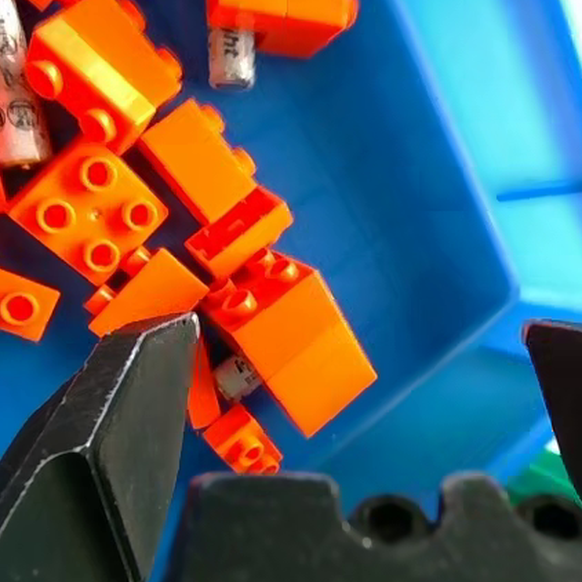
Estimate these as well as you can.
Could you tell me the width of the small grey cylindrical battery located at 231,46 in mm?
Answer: around 13 millimetres
